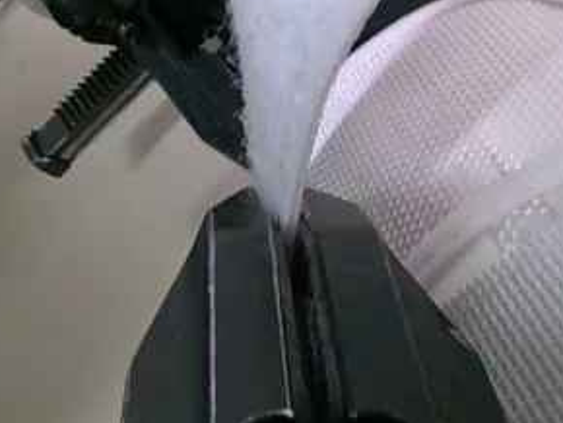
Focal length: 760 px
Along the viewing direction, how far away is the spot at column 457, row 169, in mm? Depth: 103 mm.
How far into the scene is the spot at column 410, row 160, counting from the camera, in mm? 111 mm or so.
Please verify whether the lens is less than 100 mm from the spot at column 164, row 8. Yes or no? no
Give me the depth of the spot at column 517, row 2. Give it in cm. It's about 12 cm away.
